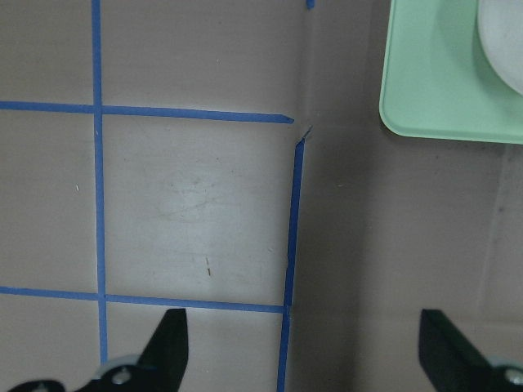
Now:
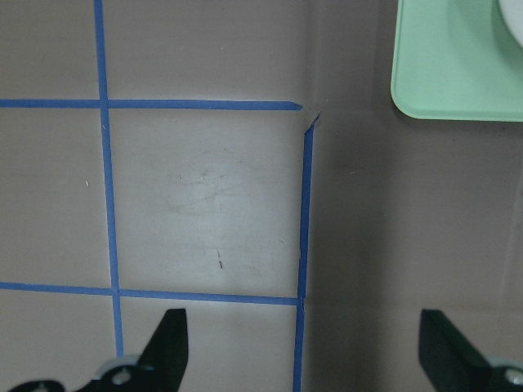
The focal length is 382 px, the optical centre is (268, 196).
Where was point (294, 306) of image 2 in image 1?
[280, 314]
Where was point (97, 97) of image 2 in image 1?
[91, 103]
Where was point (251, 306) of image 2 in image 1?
[237, 313]
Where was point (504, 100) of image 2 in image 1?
[485, 121]
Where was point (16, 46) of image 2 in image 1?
[10, 49]
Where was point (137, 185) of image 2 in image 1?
[128, 191]
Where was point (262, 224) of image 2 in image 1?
[251, 233]
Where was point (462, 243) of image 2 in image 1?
[443, 256]
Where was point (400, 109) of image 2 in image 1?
[387, 127]
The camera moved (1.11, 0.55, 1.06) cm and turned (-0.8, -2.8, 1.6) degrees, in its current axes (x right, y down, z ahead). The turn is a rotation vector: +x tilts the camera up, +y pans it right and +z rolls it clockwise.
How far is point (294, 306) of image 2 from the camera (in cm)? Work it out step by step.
Same point in image 1: (280, 314)
Lens distortion: small
Corrected for the turn = (280, 314) rotated by (0.8, 2.8, -1.6) degrees = (302, 308)
Shift in x = 302 - 294 = 8 px, too small to triangulate
Depth by eye ~ 48.3 cm
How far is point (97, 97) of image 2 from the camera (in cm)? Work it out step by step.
Same point in image 1: (91, 103)
Lens distortion: small
Corrected for the turn = (91, 103) rotated by (0.8, 2.8, -1.6) degrees = (110, 104)
Shift in x = 110 - 97 = 13 px
Pixels from centre = 110 - 268 = -158 px
Depth = (focal length * move right - pixels from centre * move ahead) / shift = (382 * 1.11 - (-158) * 1.06) / 13 = (424.02 - (-167.48)) / 13 = 591.5 / 13 = 45.5 cm
